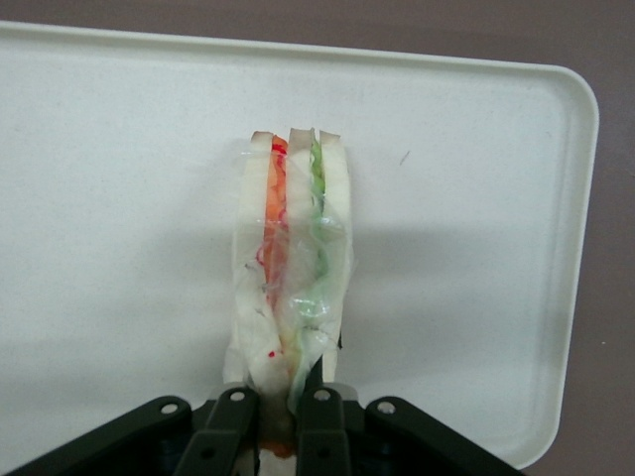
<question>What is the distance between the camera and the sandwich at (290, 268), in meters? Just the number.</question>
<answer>0.141</answer>
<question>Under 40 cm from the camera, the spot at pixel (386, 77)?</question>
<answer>Yes</answer>
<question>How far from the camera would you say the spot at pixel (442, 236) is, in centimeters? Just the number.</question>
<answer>24.0</answer>
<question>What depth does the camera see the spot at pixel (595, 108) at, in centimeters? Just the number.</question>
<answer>23.4</answer>
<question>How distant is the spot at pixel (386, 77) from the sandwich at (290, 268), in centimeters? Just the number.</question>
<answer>14.1</answer>
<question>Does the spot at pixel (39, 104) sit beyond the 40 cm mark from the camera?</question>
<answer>No</answer>
